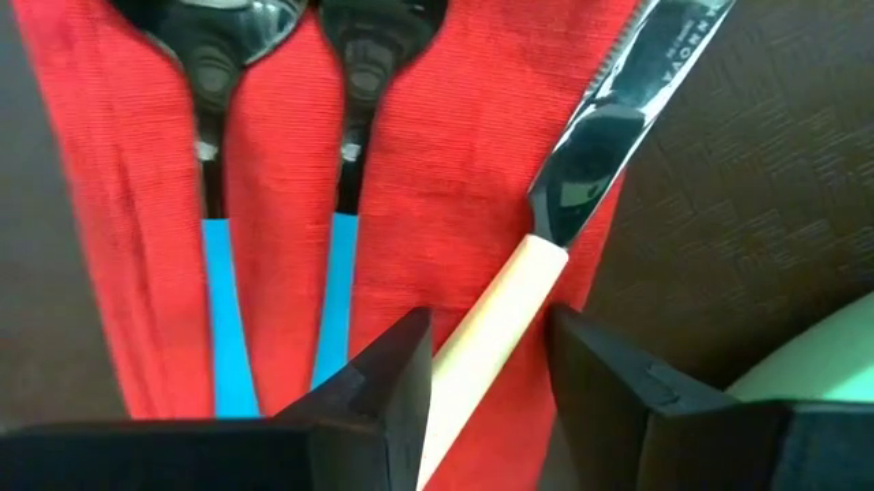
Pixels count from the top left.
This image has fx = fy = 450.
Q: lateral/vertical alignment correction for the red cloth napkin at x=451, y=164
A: Left 0.009 m; up 0.039 m
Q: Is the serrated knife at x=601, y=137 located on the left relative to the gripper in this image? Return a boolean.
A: False
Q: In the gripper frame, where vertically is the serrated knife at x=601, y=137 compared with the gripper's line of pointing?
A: Up 0.045 m
